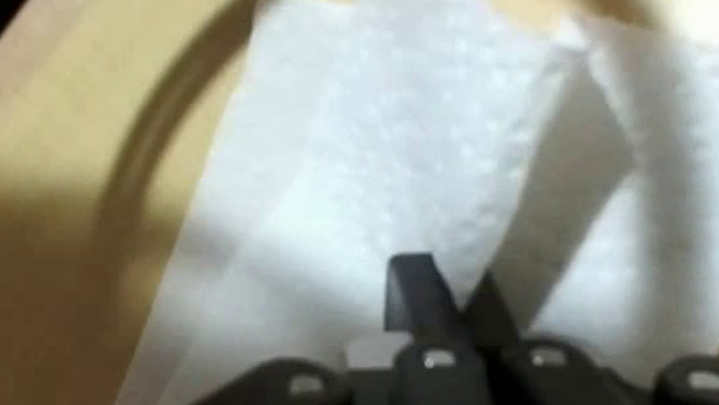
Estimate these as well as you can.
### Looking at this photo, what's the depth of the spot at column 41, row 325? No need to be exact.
The spot at column 41, row 325 sits about 9 in away.

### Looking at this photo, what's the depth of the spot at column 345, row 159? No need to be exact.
The spot at column 345, row 159 sits about 7 in away.

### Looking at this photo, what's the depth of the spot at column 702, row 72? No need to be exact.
The spot at column 702, row 72 sits about 7 in away.

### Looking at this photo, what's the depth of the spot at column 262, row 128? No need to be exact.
The spot at column 262, row 128 sits about 8 in away.

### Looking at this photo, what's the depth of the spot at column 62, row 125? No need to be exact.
The spot at column 62, row 125 sits about 9 in away.

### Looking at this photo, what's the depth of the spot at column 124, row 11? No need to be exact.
The spot at column 124, row 11 sits about 9 in away.

